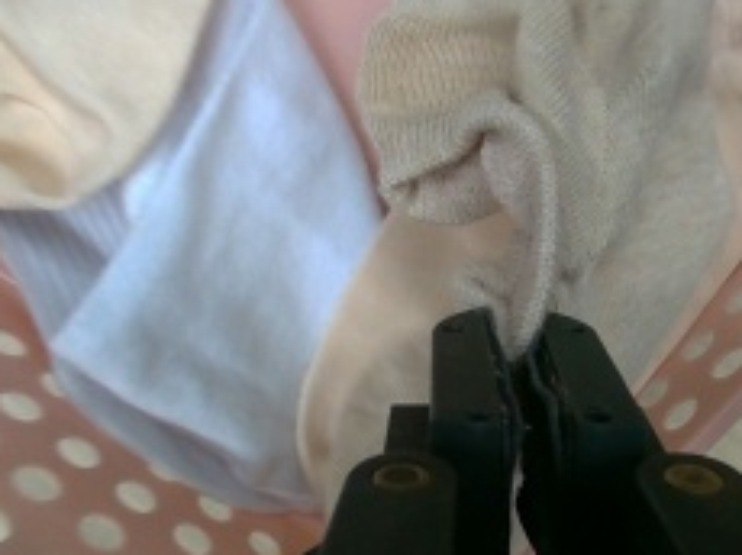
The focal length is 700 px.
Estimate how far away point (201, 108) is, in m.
0.147
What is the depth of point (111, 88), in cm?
14.2
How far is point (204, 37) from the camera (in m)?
0.149
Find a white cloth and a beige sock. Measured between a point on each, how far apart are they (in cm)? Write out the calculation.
White cloth: at (185, 272), depth ≈ 14.7 cm
Beige sock: at (8, 43), depth ≈ 14.5 cm
Gap across the image ≈ 6.0 cm
Depth gap = 14.7 − 14.5 = 0.2 cm
Distance = √(gap across the image² + depth gap²) = √(6.0² + 0.2²) = 6.0 cm
